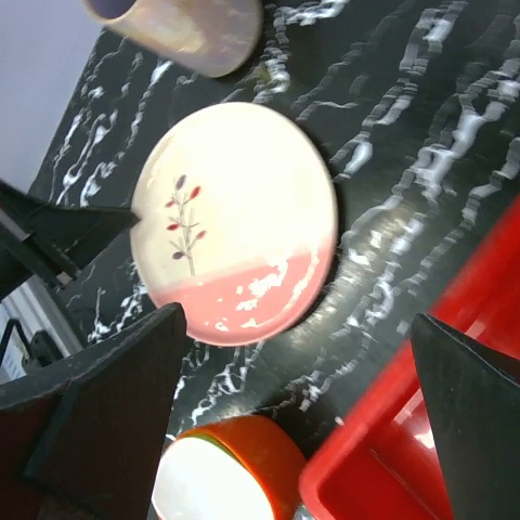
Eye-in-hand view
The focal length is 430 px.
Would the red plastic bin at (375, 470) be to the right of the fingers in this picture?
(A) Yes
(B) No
(A)
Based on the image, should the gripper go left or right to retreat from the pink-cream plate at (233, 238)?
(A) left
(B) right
(B)
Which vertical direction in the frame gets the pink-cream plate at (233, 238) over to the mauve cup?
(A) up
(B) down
(A)
